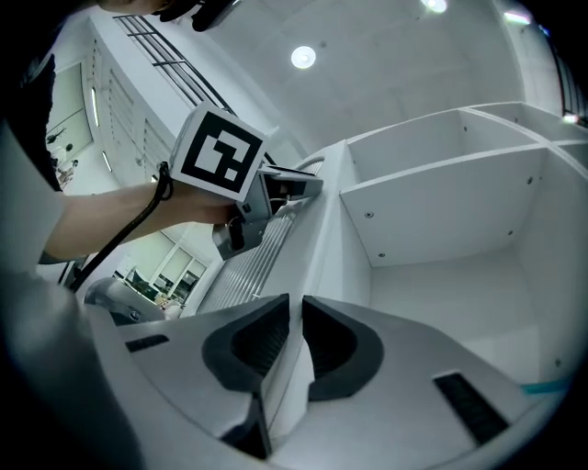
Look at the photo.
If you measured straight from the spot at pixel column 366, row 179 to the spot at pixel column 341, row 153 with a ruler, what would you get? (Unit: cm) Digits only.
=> 20.0
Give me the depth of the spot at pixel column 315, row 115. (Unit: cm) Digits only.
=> 344.2
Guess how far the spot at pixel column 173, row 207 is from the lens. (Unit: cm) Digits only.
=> 11.0
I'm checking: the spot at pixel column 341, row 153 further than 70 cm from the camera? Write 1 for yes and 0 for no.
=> 0
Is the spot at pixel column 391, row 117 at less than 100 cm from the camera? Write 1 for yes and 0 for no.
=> 0
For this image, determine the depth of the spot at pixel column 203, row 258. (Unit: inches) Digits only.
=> 211.1
